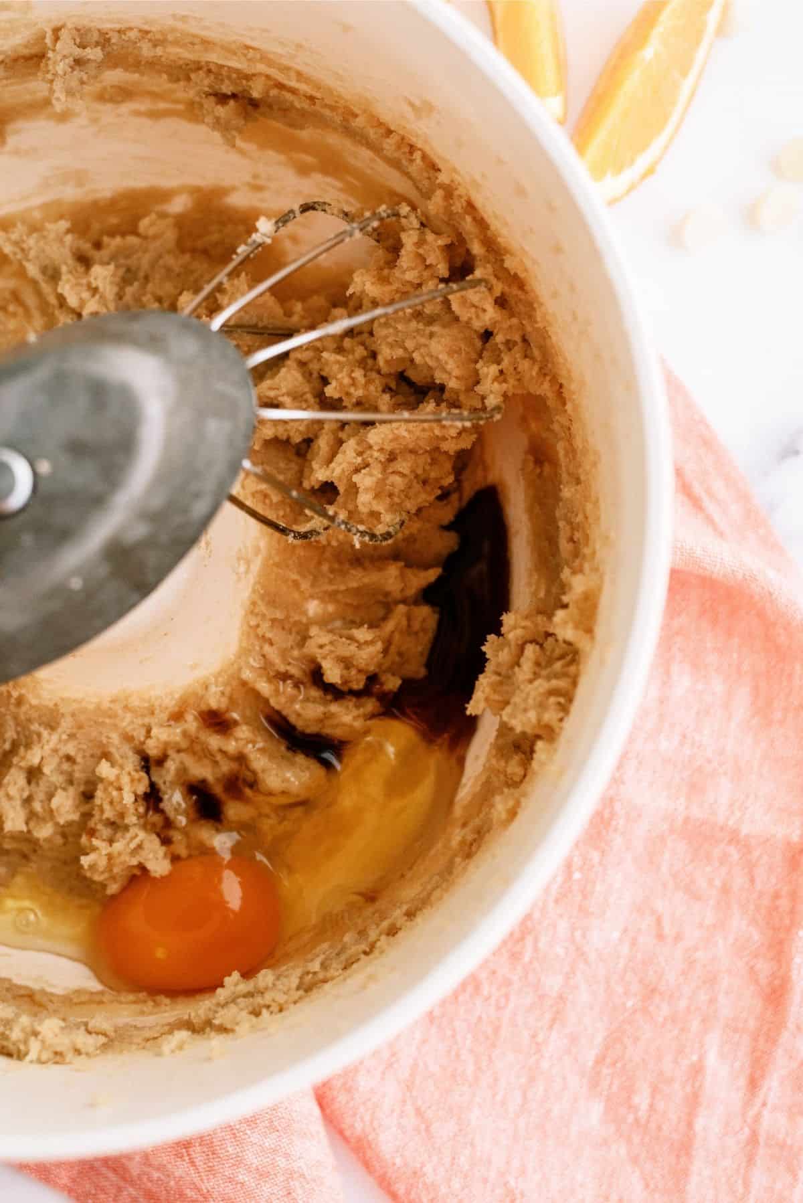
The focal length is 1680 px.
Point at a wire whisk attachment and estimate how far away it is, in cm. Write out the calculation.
Pixel: (313, 336)
Edges: (304, 203), (337, 528)
Apparent span = √((337 − 304)² + (528 − 203)²) = 327 px
True span ≈ 6.8 cm
Distance from the camera = focal length × true span ÷ apparent span = 1680 × 6.8 ÷ 327 = 34.9 cm
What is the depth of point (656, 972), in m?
0.409
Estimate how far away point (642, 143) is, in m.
0.414
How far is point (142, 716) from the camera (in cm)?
40.2
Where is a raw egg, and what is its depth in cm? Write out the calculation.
Pixel: (191, 924)
Edges: (100, 953), (276, 898)
Apparent span = √((276 − 100)² + (953 − 898)²) = 184 px
True span ≈ 4.3 cm
Distance from the camera = focal length × true span ÷ apparent span = 1680 × 4.3 ÷ 184 = 39.3 cm
